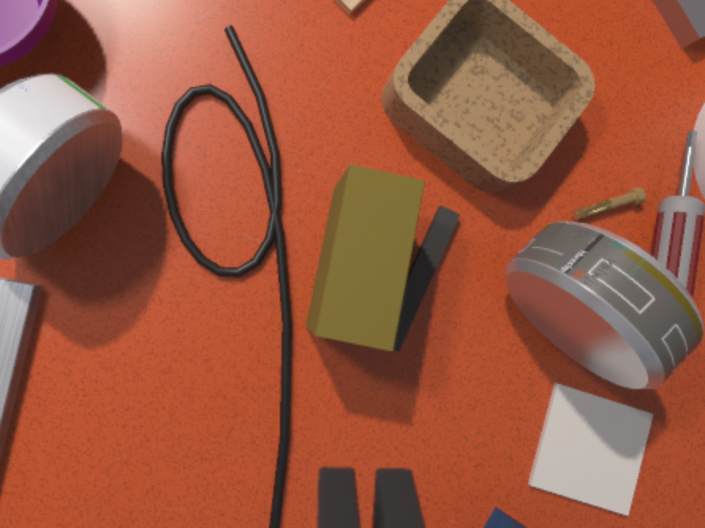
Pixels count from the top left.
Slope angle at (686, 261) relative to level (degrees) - 7°
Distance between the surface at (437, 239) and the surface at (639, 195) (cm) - 11.9 centimetres
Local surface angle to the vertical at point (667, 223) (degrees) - 23°
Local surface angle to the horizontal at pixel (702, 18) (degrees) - 0°
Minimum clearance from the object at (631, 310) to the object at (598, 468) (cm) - 1.8 centimetres
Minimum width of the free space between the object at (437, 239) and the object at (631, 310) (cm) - 3.3 centimetres
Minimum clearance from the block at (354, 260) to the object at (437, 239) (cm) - 0.5 centimetres
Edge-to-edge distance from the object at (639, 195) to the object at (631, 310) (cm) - 2.6 centimetres
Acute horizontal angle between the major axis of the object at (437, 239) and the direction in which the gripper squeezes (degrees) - 66°
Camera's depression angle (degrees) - 81°
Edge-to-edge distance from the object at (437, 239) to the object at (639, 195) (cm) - 6.6 centimetres
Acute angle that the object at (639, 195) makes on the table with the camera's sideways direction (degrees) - 17°
